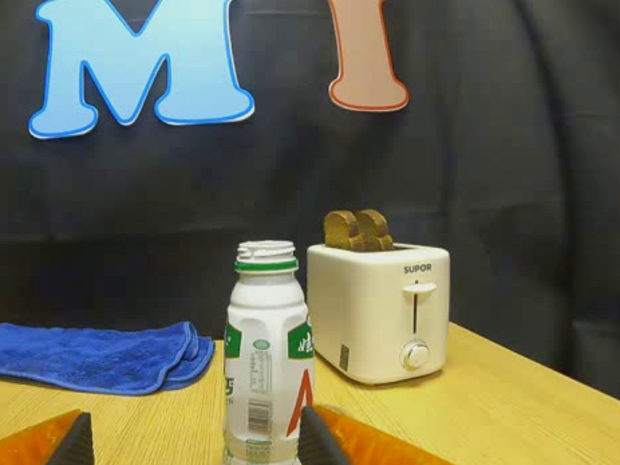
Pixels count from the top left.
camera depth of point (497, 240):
753 mm.
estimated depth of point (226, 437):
261 mm.
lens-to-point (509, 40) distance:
772 mm.
